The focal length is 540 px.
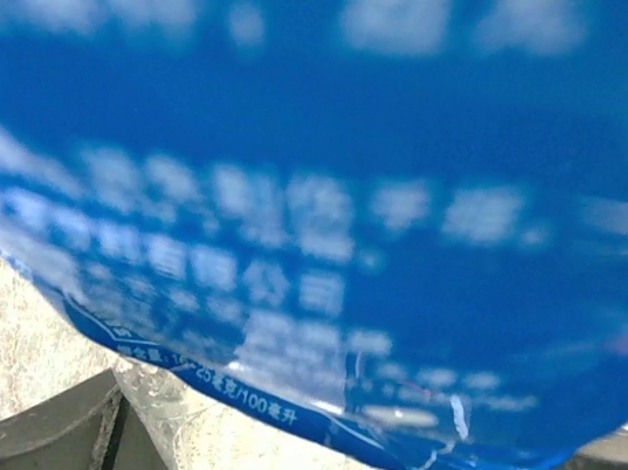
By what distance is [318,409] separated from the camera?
0.057m

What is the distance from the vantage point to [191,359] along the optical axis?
0.058 meters

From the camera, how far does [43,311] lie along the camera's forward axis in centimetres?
39.0

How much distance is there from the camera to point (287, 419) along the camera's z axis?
0.057 m

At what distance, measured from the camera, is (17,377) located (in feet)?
1.218

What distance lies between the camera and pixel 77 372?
0.381 m

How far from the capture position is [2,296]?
388 millimetres

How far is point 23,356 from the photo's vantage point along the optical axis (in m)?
0.377
